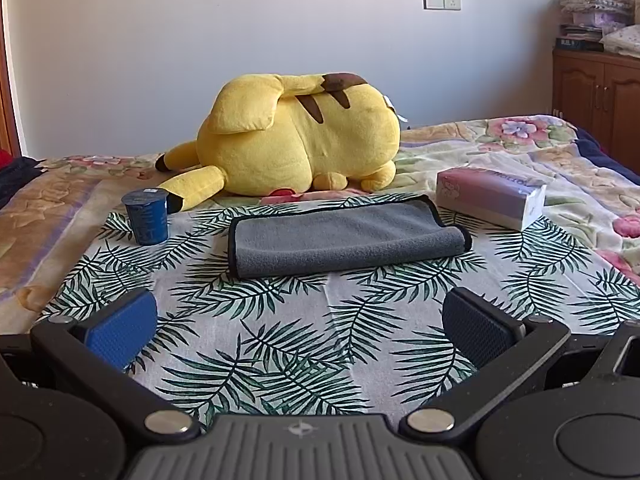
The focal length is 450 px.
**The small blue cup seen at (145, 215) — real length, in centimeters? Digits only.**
7.9

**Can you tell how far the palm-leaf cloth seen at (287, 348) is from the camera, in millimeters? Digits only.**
373

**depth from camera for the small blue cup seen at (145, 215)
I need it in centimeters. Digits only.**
56.7

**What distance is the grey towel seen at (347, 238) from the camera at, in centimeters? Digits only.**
55.6

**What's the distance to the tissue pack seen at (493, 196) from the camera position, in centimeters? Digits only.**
58.1

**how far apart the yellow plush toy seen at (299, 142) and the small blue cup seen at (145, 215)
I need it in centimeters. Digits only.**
32.2

